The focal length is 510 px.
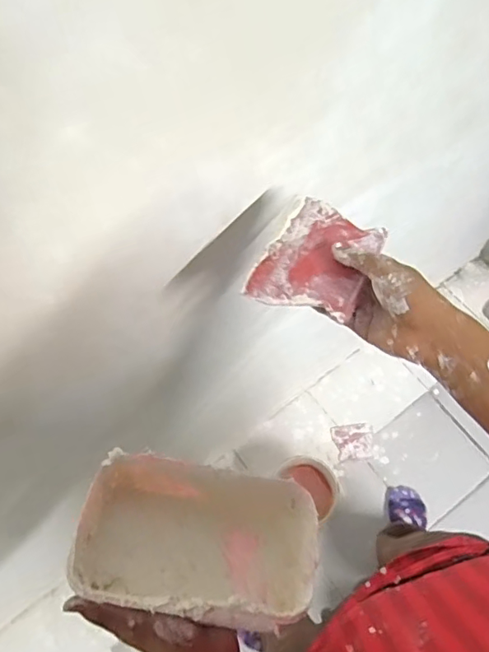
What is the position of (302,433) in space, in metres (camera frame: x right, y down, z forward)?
(0.180, 0.333, 1.581)

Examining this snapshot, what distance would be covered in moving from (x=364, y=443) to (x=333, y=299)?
1.190 meters

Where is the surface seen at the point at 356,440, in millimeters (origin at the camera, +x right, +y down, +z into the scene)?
(342, 349, 1552)

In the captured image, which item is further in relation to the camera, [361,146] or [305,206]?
[361,146]

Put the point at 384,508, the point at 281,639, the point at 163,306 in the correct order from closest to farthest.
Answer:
1. the point at 163,306
2. the point at 281,639
3. the point at 384,508

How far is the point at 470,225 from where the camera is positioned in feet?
5.433

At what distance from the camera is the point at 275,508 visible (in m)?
0.454

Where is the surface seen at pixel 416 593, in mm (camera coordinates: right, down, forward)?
(159, 248, 473)

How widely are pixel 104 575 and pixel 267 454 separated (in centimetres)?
117.9

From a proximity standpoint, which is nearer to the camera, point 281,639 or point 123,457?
point 123,457

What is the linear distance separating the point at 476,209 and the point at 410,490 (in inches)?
35.20

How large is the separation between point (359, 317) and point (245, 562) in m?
0.242

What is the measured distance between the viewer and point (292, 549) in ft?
1.471

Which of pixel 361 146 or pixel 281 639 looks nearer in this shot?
pixel 361 146

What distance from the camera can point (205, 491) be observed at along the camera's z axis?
454 millimetres

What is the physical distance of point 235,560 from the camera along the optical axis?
0.453 metres

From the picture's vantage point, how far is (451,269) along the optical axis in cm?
176.8

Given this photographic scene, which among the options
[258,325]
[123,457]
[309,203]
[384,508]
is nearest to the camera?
[123,457]

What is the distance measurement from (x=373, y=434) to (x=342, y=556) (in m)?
0.368

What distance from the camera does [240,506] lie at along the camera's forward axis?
456 mm

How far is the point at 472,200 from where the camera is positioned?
1590 mm

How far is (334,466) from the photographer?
151.9cm

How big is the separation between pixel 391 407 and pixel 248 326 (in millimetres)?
863
